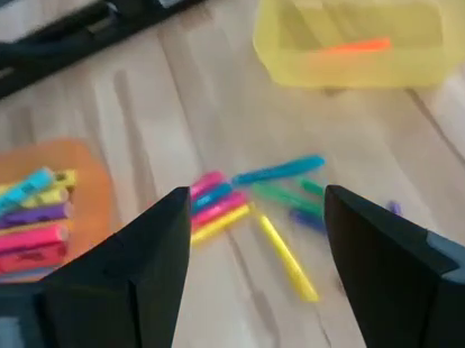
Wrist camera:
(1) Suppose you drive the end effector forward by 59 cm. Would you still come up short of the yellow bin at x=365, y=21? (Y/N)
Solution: N.
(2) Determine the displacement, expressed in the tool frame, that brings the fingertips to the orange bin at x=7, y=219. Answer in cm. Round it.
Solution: Move the gripper 24 cm to the left, 15 cm down and 23 cm forward.
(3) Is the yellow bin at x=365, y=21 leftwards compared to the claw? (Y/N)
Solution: N.
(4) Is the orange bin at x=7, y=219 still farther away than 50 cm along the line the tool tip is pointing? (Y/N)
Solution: N.
